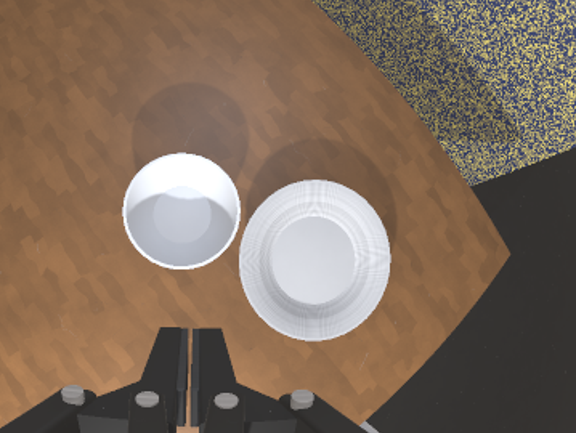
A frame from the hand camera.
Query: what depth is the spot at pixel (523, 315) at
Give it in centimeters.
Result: Approx. 154.8 cm.
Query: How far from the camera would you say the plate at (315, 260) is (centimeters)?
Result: Approx. 39.7 cm.
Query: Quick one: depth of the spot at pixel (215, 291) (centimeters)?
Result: Approx. 37.2 cm.
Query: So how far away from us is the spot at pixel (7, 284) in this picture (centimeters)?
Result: Approx. 31.6 cm.
